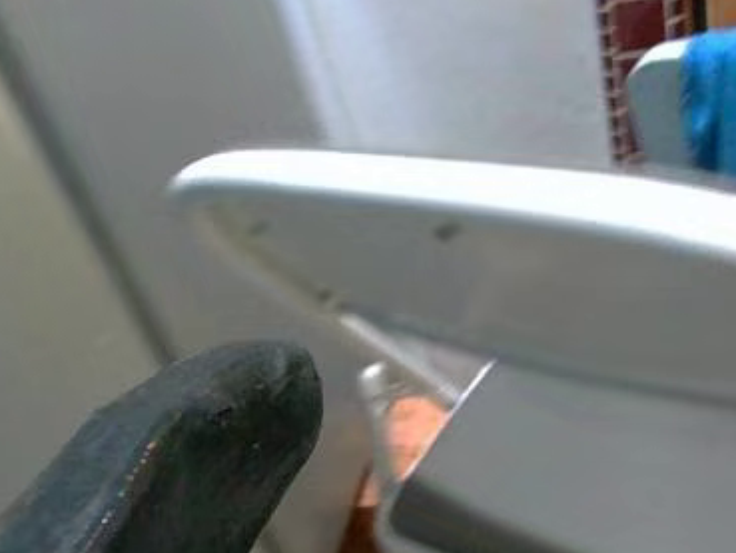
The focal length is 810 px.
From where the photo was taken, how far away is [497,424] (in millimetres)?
648

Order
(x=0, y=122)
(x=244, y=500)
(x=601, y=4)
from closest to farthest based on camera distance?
(x=244, y=500) → (x=0, y=122) → (x=601, y=4)

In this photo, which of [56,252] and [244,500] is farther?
[56,252]

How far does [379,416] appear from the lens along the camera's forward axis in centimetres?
62.6

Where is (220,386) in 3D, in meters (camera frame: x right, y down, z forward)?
(-0.015, 0.011, 0.084)

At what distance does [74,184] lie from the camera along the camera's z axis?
1.776ft

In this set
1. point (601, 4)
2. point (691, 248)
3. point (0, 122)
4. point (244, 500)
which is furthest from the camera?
point (601, 4)

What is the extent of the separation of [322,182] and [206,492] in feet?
0.904

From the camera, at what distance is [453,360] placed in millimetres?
682

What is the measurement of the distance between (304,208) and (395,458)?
1.100 feet

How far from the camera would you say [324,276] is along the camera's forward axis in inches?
18.18

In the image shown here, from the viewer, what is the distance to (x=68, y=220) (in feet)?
1.807

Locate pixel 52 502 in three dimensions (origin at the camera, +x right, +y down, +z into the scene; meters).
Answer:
(-0.025, 0.018, 0.066)

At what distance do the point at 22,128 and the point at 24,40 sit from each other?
50 millimetres

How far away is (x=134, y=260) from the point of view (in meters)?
0.574

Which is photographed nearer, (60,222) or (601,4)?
(60,222)

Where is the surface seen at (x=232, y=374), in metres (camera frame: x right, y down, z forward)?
(-0.014, 0.011, 0.088)

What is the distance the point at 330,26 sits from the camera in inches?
33.47

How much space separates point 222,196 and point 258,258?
0.273 feet

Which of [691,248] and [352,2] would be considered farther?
[352,2]

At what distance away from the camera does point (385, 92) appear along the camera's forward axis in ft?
2.849

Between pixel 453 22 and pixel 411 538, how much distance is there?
487 millimetres

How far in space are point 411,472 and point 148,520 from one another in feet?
1.947
